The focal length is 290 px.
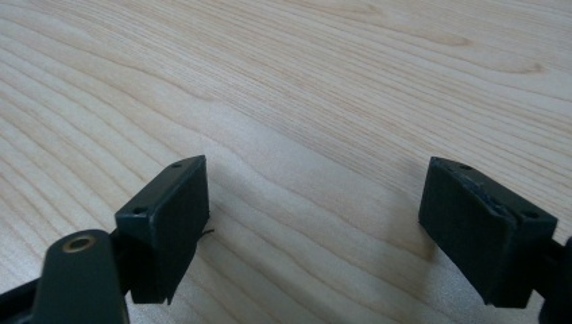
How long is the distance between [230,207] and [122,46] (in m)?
0.104

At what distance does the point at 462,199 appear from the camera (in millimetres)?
71

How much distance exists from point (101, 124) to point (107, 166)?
0.022 meters

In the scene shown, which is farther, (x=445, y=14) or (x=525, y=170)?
(x=445, y=14)

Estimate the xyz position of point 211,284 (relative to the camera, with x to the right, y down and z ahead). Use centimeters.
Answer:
(-2.4, 3.9, 9.3)

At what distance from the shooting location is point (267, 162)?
4.50 inches

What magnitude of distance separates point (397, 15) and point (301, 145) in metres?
0.097

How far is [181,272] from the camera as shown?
7.4 centimetres

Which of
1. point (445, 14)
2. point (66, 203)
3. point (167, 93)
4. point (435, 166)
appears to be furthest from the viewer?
point (445, 14)

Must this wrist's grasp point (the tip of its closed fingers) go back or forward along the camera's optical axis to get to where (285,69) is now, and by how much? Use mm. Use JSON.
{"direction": "forward", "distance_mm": 25}

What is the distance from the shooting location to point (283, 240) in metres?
0.100

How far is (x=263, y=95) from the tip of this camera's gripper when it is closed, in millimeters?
46

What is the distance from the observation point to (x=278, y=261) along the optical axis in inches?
3.80

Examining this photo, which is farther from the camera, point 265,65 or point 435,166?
point 265,65

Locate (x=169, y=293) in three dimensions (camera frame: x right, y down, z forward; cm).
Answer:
(-2.7, 3.1, 6.8)

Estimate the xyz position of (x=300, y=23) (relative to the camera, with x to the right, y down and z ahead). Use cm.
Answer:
(0.8, -7.3, 15.3)

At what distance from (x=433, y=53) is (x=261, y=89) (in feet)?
0.284

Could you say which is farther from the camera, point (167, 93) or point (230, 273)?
point (167, 93)

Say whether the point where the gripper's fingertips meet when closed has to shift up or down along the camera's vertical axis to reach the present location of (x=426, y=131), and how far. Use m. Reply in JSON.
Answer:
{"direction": "up", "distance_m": 0.021}

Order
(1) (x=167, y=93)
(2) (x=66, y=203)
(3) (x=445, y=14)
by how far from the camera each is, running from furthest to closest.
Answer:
(3) (x=445, y=14), (1) (x=167, y=93), (2) (x=66, y=203)

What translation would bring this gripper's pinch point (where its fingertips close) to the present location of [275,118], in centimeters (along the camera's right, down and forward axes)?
(-1.3, -2.7, 1.2)

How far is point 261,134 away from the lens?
0.395 ft

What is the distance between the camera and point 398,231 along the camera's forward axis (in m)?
0.101

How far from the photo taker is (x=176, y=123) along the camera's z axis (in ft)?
0.405

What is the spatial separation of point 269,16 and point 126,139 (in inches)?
3.78

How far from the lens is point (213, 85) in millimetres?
133

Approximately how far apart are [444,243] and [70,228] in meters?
0.121
